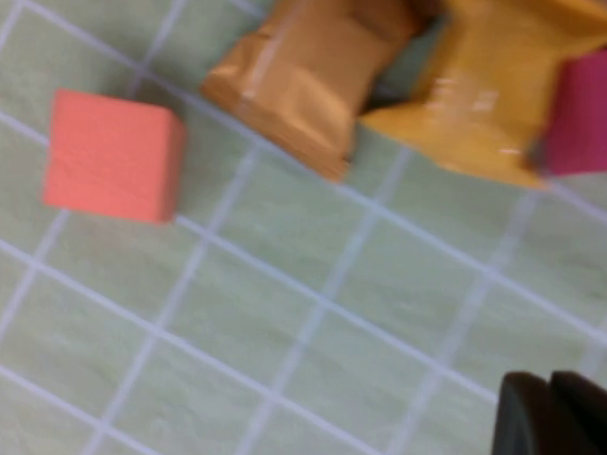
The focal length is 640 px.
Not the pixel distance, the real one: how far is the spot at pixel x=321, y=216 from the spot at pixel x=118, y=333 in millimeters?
~85 millimetres

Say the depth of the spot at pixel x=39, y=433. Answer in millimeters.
~229 millimetres

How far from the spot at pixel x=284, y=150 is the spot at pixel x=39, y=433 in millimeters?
~134 millimetres

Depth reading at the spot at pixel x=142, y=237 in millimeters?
~233 millimetres

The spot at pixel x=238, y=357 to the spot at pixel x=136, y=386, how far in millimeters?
~38 millimetres

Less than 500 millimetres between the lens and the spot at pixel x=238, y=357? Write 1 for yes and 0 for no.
1

